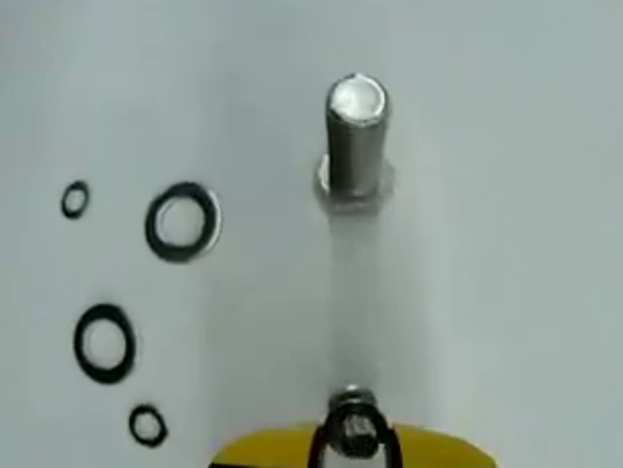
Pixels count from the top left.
(1) teleop here, will the large bolt near column 357, row 142 fit between the pads at 3 cm open?
Solution: yes
(2) Measure how far the large bolt near column 357, row 142 and the small bolt near column 352, row 414 are from each other. Use centimetres.
Solution: approx. 8.4 cm
